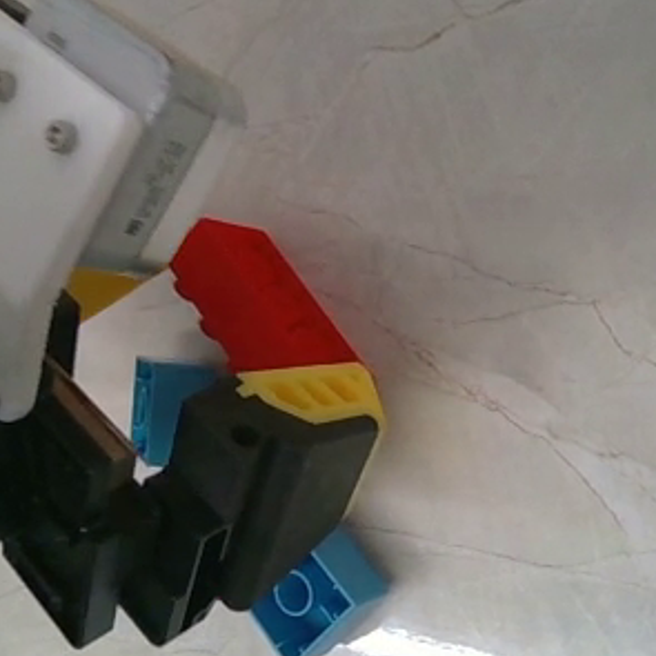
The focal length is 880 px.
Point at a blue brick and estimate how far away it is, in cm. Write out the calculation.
Pixel: (323, 601)
Edges: (273, 646), (365, 559)
Span in the image = √((365 − 273)² + (646 − 559)²) = 127 px
Real span ≈ 3.7 cm
Depth = focal length × real span ÷ span in the image = 880 × 3.7 ÷ 127 = 25.6 cm
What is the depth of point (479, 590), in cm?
23.8
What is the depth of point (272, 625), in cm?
25.2
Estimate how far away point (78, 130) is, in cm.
14.6
